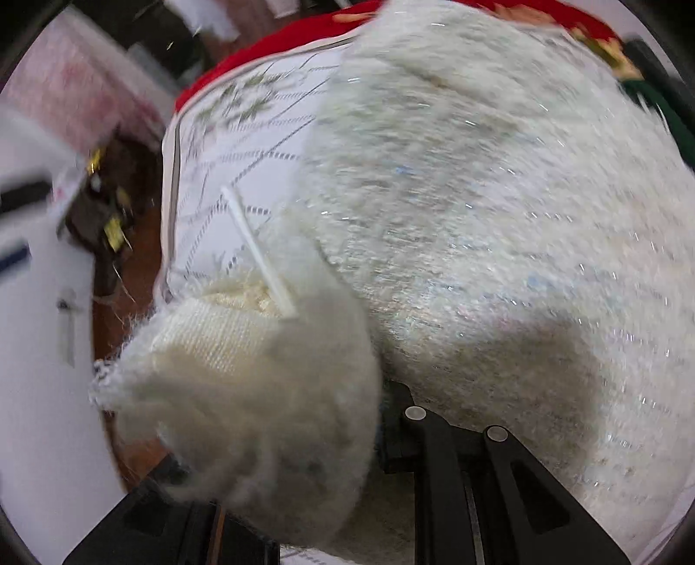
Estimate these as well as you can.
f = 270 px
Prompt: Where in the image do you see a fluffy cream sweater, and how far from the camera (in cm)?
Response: (x=499, y=243), 10.8 centimetres

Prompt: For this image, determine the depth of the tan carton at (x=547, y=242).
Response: I can't spot any tan carton.

